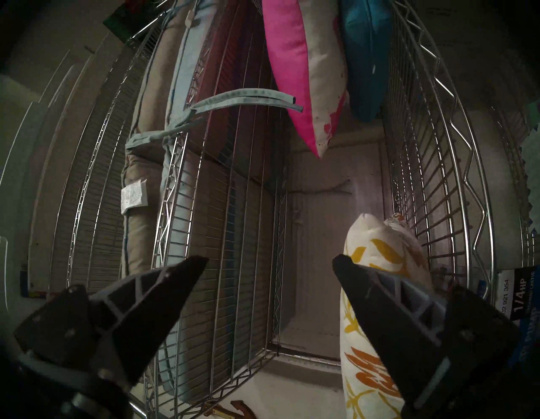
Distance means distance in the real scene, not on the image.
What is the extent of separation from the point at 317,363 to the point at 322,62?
28.87 inches

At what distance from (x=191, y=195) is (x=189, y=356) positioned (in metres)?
0.280

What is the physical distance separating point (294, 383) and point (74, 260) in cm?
76.4

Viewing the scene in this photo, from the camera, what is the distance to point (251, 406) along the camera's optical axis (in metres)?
0.650

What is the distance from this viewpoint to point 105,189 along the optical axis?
0.559 metres

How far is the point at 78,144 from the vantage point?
62.3 centimetres

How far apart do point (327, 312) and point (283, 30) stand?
826 millimetres

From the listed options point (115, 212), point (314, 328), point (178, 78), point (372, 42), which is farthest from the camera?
point (314, 328)

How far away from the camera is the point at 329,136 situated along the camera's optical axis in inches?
17.92

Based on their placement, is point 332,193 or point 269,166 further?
point 332,193

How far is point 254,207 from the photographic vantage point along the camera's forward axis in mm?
555

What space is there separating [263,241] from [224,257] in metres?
0.180

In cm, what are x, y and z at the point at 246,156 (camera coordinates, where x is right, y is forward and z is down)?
(-5.7, 53.2, -13.4)

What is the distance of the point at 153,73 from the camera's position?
1.540 ft

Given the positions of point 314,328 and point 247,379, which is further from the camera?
point 314,328

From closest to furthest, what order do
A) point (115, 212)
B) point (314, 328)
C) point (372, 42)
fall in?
point (372, 42) → point (115, 212) → point (314, 328)

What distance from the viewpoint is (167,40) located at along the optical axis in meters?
0.491

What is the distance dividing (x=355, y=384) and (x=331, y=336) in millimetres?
590

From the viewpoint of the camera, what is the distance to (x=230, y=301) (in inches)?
17.21

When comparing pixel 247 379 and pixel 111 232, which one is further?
pixel 111 232

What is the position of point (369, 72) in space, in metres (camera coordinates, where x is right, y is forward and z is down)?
(0.208, 0.389, -0.281)

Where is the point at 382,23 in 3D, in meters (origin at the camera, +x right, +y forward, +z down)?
(0.183, 0.270, -0.299)

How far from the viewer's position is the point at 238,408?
25.70 inches
